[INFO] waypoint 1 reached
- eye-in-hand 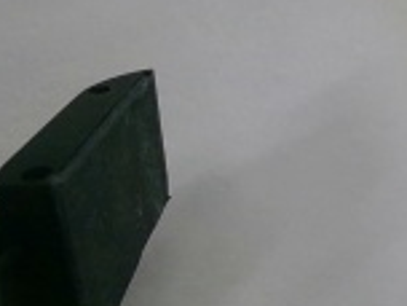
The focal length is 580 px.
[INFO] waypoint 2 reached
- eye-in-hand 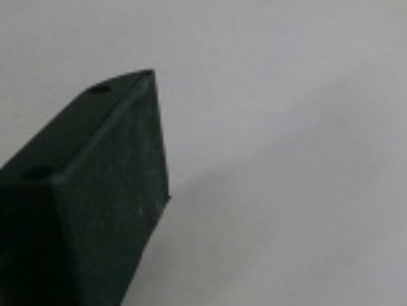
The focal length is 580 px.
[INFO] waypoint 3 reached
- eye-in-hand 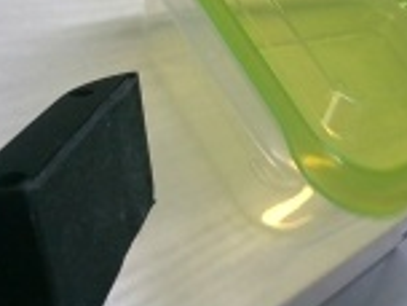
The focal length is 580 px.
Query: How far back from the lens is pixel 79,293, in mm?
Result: 88
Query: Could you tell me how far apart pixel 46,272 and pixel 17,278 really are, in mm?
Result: 4
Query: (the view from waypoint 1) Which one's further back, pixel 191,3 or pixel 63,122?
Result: pixel 191,3
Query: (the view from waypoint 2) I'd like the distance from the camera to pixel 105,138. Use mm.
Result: 84
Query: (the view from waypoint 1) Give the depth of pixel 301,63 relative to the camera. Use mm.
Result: 157
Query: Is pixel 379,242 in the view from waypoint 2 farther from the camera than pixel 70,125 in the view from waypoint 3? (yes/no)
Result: yes
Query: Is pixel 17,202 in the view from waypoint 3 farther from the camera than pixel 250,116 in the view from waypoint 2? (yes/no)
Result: no
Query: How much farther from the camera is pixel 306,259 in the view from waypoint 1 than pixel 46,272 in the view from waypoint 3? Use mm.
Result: 51
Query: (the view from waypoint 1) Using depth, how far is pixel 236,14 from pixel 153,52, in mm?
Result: 27
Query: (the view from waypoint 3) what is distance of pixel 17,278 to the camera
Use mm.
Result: 81
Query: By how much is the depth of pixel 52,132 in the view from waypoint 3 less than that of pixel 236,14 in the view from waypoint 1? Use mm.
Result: 70
